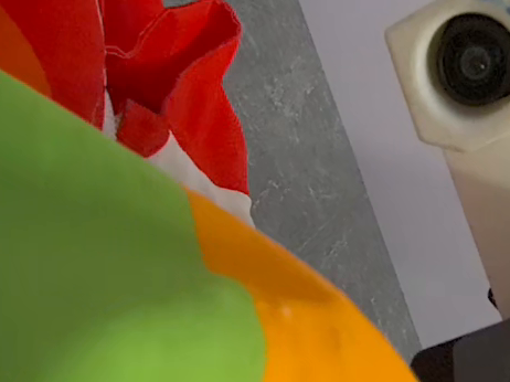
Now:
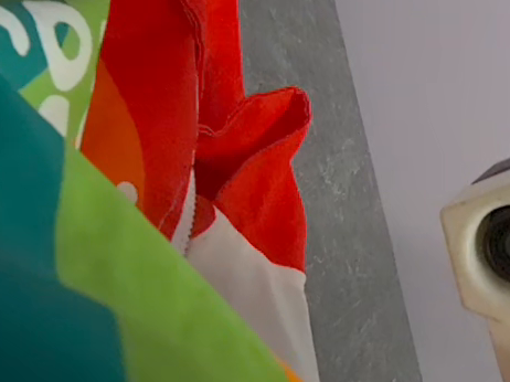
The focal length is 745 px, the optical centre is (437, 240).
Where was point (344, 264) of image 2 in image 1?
[305, 186]
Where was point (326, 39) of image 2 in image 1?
out of view
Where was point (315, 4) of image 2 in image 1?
out of view
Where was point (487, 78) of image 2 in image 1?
out of view
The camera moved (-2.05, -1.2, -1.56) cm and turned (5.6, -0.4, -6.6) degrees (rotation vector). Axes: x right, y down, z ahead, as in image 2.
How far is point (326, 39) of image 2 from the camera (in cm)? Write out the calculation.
Same point in image 1: out of view, so can't triangulate
Depth by eye ~ 63.5 cm
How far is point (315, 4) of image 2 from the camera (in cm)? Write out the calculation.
Same point in image 1: out of view, so can't triangulate
Depth by eye ~ 63.1 cm
